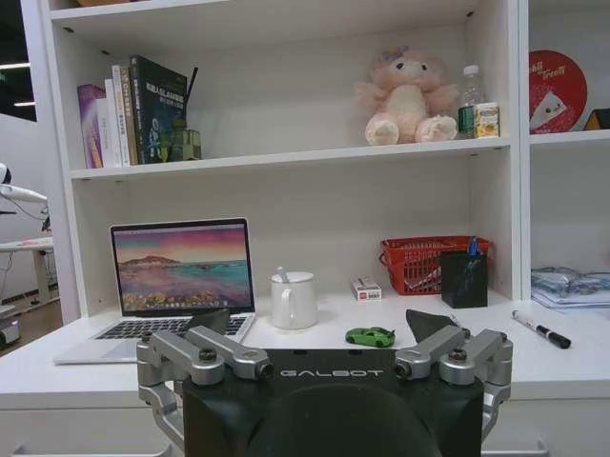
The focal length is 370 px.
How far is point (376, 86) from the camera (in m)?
0.899
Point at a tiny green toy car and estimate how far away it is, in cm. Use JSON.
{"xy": [377, 337], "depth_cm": 59.8}
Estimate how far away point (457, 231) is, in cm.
101.9
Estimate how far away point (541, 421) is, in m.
0.476
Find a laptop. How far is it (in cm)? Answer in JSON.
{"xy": [181, 270], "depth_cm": 79.5}
